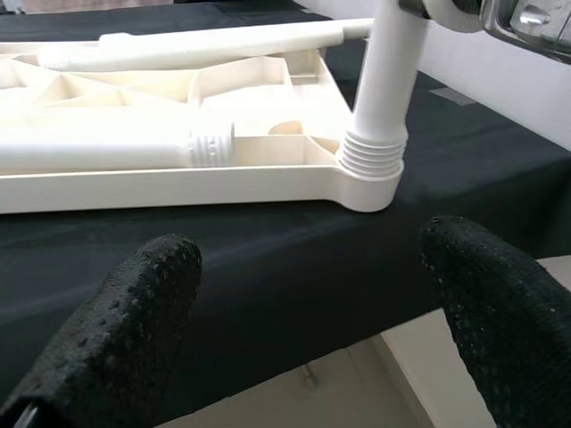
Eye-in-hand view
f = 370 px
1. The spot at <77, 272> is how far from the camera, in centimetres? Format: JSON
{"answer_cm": 22.8}
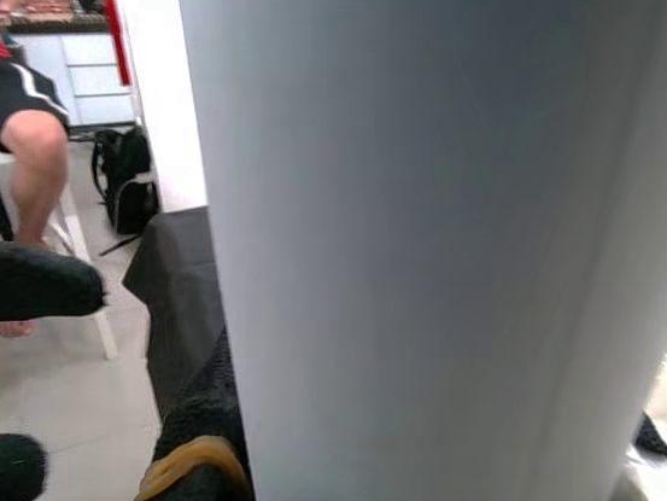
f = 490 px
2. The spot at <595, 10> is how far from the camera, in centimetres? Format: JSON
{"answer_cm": 3.5}
